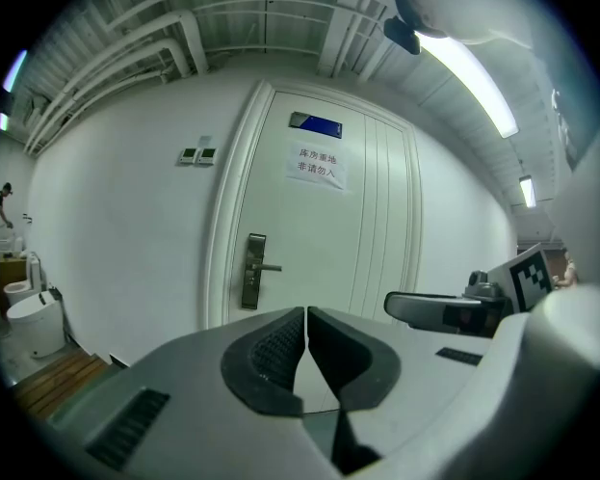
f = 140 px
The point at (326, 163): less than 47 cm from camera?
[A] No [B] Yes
A
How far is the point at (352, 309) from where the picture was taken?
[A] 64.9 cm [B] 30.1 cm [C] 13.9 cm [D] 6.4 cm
A
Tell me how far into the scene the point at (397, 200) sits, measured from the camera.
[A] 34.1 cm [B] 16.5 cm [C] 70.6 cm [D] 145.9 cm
C
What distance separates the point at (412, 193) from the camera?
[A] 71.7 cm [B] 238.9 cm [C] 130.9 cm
A
